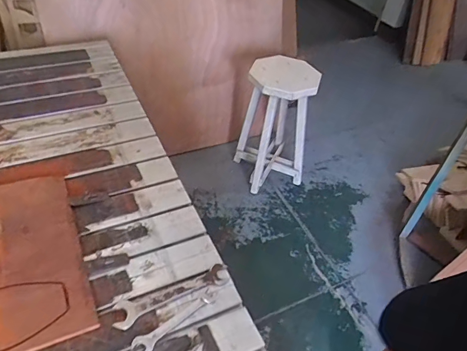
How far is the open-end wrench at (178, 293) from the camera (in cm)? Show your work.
Edge pixels: (112, 324), (221, 273)
True size across the line of sight ≈ 25.3 cm
Size in the image = sqrt((221 - 112)^2 + (324 - 273)^2) = 120 px
Focal length ≈ 390 px
Distance from the camera = focal length * true size / size in the image = 390 * 25.3 / 120 = 82.2 cm
